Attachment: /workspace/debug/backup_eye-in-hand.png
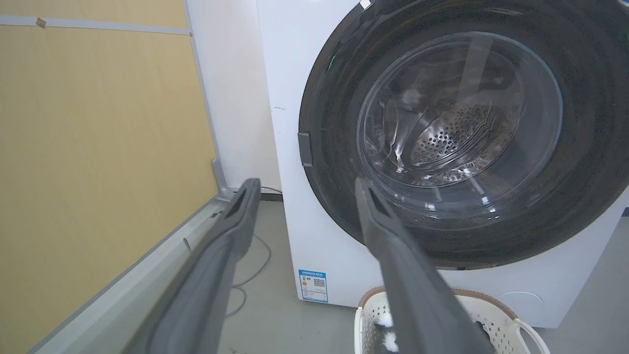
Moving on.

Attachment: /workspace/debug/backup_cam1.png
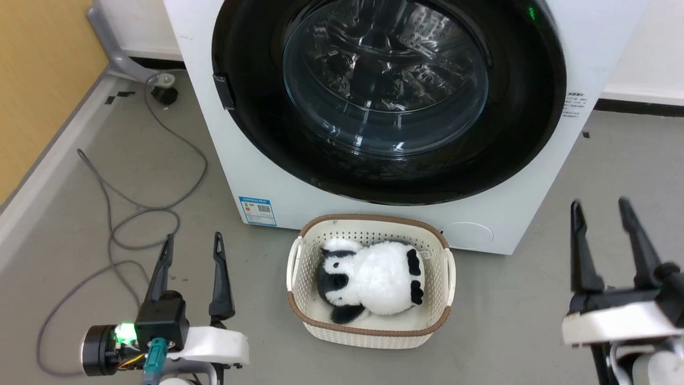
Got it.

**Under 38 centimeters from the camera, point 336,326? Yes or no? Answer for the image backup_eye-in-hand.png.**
no

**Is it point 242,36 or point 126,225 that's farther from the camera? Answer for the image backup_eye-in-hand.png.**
point 242,36

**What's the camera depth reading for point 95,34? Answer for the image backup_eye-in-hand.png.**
61.2 centimeters

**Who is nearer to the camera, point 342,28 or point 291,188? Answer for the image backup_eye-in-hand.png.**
point 342,28

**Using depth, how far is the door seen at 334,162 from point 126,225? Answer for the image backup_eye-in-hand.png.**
72.9 centimeters

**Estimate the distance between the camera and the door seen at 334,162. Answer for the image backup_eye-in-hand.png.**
43.3 centimeters

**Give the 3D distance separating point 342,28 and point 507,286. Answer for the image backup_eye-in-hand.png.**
59.1 centimeters

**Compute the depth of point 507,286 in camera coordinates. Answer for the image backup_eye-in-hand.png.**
48.2 centimeters

